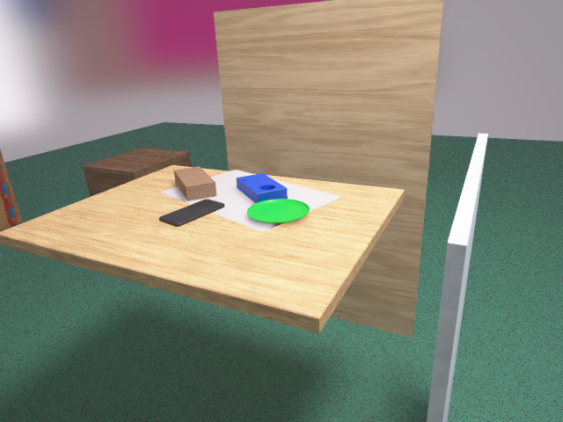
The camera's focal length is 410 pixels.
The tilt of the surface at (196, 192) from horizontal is 90 deg.
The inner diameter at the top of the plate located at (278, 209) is 14.5 centimetres.
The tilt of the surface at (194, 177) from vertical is 90 deg.
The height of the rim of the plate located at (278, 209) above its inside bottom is 0.9 centimetres.
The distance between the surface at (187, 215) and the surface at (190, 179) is 18.6 centimetres.
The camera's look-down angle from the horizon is 22 deg.
